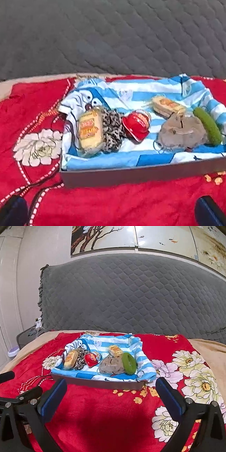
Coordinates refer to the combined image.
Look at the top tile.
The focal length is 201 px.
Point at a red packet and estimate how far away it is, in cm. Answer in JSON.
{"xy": [137, 124], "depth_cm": 33.8}
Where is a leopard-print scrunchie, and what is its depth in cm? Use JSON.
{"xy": [112, 129], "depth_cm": 35.3}
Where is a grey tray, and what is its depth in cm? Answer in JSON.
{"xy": [148, 171], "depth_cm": 27.4}
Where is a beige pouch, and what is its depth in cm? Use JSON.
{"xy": [183, 131], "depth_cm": 32.4}
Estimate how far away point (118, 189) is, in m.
0.28
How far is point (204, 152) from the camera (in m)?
0.32
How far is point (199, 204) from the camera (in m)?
0.10
